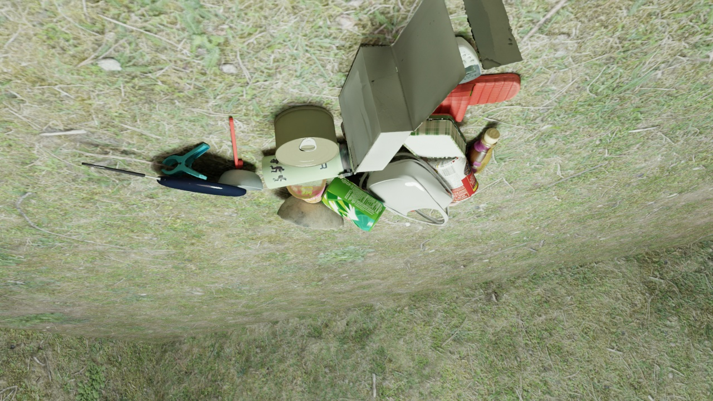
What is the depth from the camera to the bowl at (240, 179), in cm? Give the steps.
Edge pixels: (220, 176), (263, 186)
Real size across the line of sight ≈ 10.4 cm
Size in pixels = sqrt((263 - 220)^2 + (186 - 176)^2) = 44 px
Focal length ≈ 510 px
Distance = focal length * real size / size in pixels = 510 * 10.4 / 44 = 120.5 cm
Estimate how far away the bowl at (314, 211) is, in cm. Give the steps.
Edge pixels: (278, 208), (343, 220)
Real size across the line of sight ≈ 17.5 cm
Size in pixels = sqrt((343 - 278)^2 + (220 - 208)^2) = 66 px
Distance = focal length * real size / size in pixels = 510 * 17.5 / 66 = 135.2 cm
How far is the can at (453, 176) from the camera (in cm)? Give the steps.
Edge pixels: (431, 158), (458, 203)
Real size across the line of sight ≈ 12.6 cm
Size in pixels = sqrt((458 - 431)^2 + (203 - 158)^2) = 52 px
Distance = focal length * real size / size in pixels = 510 * 12.6 / 52 = 123.6 cm
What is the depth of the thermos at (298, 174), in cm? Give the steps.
Edge pixels: (262, 174), (349, 160)
Real size across the line of sight ≈ 19.9 cm
Size in pixels = sqrt((349 - 262)^2 + (174 - 160)^2) = 88 px
Distance = focal length * real size / size in pixels = 510 * 19.9 / 88 = 115.3 cm
